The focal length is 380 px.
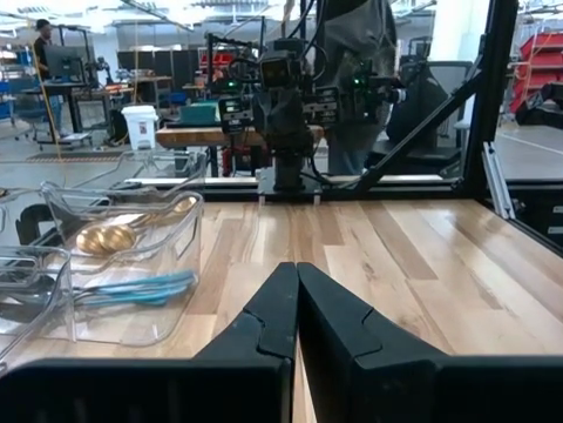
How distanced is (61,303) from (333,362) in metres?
0.412

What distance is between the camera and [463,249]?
0.564 meters

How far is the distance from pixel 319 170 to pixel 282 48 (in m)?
0.302

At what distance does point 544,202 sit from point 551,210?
2.3 cm

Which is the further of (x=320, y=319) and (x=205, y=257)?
(x=205, y=257)

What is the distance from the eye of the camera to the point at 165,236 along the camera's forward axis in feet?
1.948

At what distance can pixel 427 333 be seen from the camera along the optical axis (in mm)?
388

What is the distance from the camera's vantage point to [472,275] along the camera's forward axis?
0.495m

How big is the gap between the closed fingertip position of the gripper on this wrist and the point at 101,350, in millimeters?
327

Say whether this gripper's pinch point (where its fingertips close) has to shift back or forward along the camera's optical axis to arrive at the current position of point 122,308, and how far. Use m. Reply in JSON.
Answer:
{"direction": "forward", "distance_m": 0.311}

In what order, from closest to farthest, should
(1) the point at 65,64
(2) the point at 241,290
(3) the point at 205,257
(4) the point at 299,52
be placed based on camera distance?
(2) the point at 241,290, (3) the point at 205,257, (4) the point at 299,52, (1) the point at 65,64

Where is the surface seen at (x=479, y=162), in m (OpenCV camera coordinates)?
(0.381, -0.094, 0.750)

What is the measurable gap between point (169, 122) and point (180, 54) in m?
3.131

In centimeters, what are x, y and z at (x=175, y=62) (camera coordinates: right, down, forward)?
(-131.2, -182.8, 461.4)

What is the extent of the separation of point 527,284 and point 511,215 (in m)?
0.242

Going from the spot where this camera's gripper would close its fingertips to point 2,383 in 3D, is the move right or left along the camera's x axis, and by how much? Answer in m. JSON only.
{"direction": "left", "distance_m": 0.031}

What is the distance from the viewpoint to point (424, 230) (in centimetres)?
62.8

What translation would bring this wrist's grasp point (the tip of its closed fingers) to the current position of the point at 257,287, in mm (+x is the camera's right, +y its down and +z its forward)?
(-35, 73, 358)

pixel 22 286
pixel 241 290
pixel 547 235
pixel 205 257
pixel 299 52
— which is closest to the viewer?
pixel 22 286

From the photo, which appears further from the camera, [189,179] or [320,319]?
[189,179]

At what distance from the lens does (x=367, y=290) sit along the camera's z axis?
46.0 cm

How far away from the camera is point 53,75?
4461 mm

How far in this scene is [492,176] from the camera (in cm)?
72.3

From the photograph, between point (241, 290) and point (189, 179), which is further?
point (189, 179)

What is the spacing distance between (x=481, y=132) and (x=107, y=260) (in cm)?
69.4

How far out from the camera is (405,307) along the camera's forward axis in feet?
1.409

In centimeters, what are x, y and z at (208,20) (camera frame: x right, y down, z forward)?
(-91.6, -237.1, 467.4)
